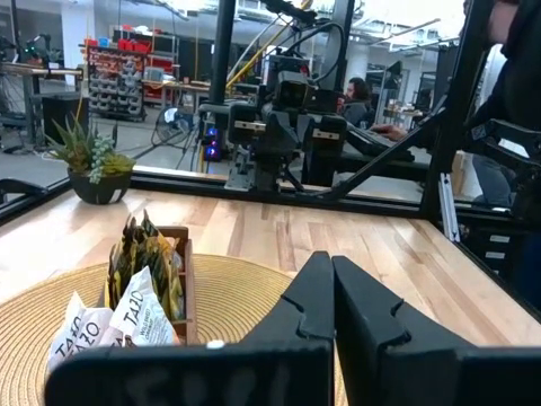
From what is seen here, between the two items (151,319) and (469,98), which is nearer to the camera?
(151,319)

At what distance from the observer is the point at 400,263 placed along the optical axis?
0.434 meters

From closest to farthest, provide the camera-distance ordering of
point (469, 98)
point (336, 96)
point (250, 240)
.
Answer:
point (250, 240)
point (336, 96)
point (469, 98)

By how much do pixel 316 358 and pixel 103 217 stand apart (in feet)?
1.602

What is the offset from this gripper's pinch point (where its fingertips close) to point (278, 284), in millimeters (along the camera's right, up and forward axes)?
(-10, -64, 266)

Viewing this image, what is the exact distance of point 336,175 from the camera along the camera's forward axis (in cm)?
75.0

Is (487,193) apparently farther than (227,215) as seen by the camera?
Yes

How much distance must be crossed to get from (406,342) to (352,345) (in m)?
0.021

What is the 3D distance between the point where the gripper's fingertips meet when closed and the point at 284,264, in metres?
0.306

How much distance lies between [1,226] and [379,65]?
3.155m

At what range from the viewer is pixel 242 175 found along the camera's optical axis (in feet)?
2.120

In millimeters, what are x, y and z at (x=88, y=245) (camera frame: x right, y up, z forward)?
(-196, -46, 411)

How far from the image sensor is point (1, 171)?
2.738 m

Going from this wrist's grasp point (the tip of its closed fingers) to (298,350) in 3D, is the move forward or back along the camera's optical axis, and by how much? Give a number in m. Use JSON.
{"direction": "back", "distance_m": 0.072}

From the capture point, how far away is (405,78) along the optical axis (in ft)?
10.046

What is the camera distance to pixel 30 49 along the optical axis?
365.8 cm

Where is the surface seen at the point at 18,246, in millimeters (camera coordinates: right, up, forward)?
(-260, -45, 399)

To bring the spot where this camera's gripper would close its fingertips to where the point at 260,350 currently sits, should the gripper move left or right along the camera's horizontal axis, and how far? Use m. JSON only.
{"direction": "left", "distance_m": 0.021}

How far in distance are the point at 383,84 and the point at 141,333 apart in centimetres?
327.5

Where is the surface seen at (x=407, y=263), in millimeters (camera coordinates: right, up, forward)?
(169, -74, 435)

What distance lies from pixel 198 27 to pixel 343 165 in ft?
10.237

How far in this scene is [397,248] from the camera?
0.469m

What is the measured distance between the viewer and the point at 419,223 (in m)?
0.549

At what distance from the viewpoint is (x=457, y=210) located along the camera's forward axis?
651 mm

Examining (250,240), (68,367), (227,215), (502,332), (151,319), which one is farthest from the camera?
(227,215)

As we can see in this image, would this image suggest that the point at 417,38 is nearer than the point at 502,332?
No

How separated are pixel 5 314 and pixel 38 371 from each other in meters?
0.076
